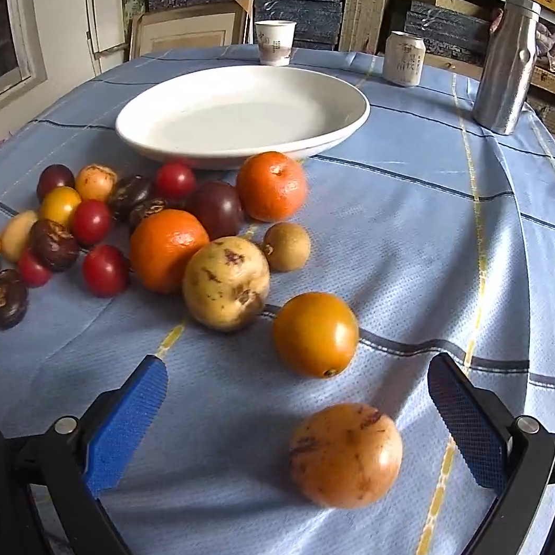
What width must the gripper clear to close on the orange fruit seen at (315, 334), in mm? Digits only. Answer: 38
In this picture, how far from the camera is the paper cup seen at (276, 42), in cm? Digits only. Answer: 46
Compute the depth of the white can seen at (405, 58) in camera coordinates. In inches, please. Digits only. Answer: 16
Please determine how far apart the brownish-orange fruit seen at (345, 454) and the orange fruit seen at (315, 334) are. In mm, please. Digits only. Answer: 51
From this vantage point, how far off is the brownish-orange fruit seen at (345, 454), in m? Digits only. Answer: 0.09
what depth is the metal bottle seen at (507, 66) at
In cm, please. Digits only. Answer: 30
